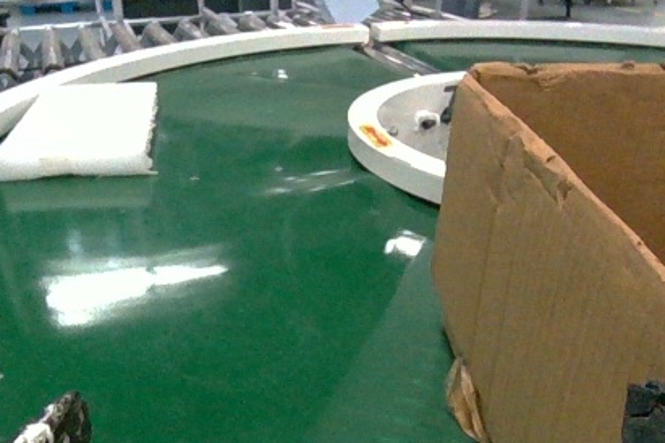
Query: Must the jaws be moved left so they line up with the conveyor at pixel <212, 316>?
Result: yes
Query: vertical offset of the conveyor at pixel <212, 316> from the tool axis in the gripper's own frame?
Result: 23.8 centimeters down
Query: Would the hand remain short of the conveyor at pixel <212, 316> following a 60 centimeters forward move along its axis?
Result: no
